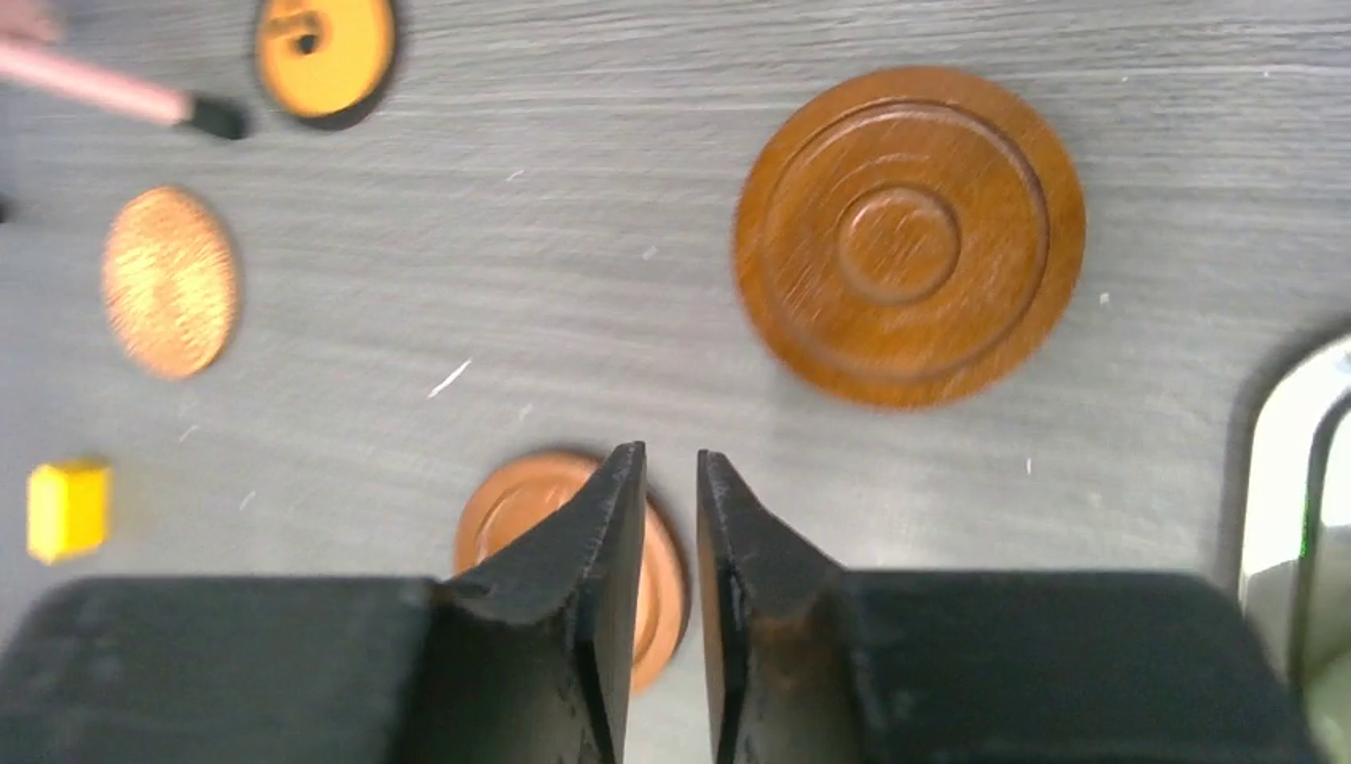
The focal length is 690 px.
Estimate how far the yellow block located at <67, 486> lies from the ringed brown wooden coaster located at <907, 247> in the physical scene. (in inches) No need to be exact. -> 19
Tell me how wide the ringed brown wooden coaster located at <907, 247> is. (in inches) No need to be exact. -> 4
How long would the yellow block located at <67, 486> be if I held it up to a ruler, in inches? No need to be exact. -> 2
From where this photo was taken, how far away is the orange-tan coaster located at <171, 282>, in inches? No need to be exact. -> 14
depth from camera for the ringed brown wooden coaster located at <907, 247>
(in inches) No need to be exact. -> 9
